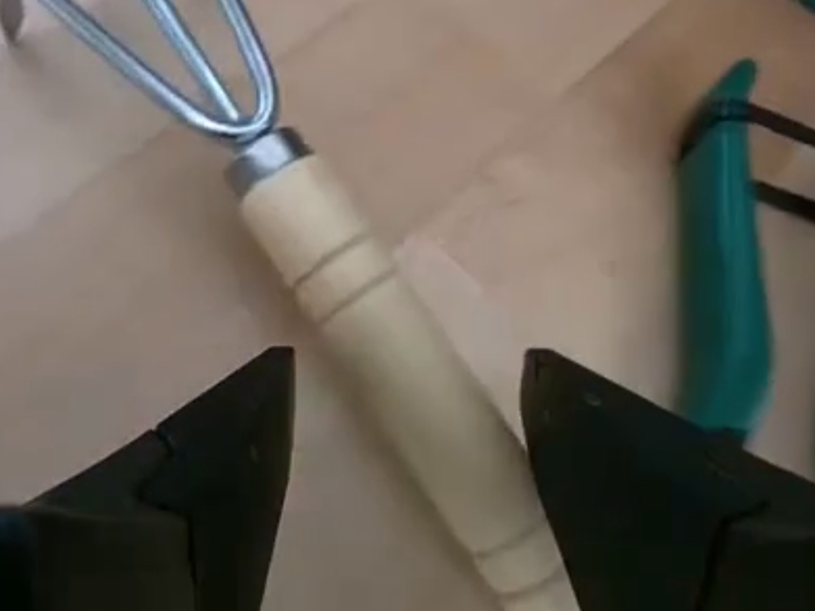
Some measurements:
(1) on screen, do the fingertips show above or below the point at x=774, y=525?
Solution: above
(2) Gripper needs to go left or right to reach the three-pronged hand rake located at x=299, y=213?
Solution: left
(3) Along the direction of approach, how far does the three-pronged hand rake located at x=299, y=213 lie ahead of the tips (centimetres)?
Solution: ~0.9 centimetres
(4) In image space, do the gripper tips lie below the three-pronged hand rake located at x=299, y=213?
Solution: yes
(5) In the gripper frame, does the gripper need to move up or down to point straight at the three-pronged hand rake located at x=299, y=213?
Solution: up
